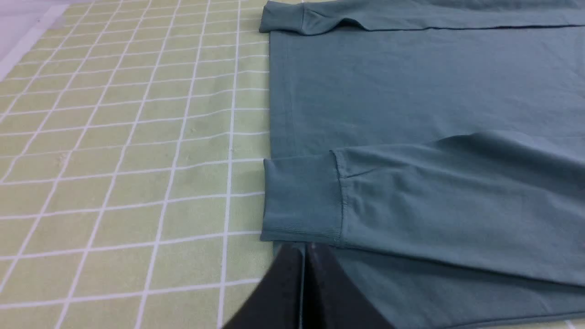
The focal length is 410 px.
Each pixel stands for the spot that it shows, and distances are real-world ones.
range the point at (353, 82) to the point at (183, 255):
255 mm
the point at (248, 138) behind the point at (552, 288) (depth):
128 mm
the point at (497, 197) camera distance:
301 mm
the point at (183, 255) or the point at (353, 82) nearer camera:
the point at (183, 255)
